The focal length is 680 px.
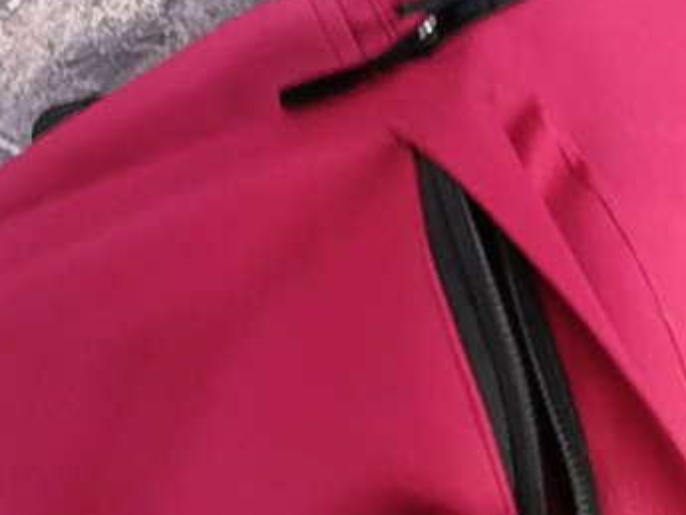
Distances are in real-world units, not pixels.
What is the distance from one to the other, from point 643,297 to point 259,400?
0.285 ft

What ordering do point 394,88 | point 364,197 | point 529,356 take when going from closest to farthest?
point 529,356, point 364,197, point 394,88

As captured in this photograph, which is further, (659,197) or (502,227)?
(659,197)

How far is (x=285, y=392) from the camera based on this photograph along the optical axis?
0.419 feet

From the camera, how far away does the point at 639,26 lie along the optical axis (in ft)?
0.535

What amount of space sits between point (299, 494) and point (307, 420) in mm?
14

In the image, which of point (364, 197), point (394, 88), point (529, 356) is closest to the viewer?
point (529, 356)

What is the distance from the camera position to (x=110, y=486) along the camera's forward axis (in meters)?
0.132

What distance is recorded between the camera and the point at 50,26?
0.254 meters

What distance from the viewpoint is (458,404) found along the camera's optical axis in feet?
0.385

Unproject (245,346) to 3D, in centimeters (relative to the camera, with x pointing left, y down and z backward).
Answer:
(1.9, 1.8, -13.5)

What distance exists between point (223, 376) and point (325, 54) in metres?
0.102

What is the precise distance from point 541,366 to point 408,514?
0.116ft

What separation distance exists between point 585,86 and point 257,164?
0.275ft

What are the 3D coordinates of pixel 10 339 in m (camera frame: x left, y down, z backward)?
(0.080, 0.021, -0.151)

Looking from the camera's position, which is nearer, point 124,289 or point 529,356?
point 529,356

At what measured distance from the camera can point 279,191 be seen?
0.477ft

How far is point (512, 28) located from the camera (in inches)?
6.51

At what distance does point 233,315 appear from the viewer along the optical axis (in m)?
0.138

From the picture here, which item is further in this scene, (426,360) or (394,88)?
(394,88)

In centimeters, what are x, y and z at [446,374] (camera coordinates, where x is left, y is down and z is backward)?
(-1.8, 2.1, -12.0)

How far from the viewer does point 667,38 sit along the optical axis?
162 millimetres
